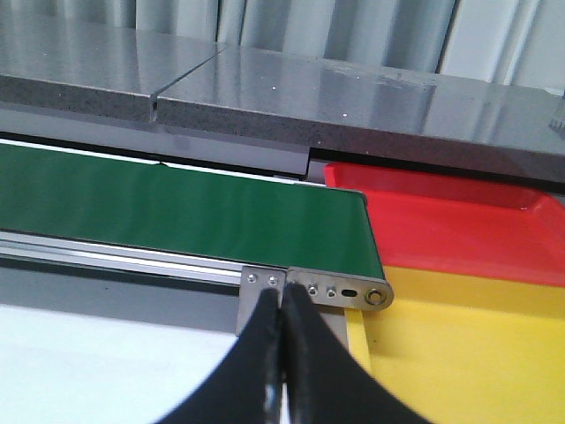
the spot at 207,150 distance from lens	63.6 cm.
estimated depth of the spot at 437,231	55.0 cm.
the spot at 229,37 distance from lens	115.0 cm.
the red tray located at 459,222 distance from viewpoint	57.9 cm.
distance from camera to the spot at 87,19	116.5 cm.
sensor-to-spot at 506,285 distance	41.1 cm.
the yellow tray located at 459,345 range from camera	36.7 cm.
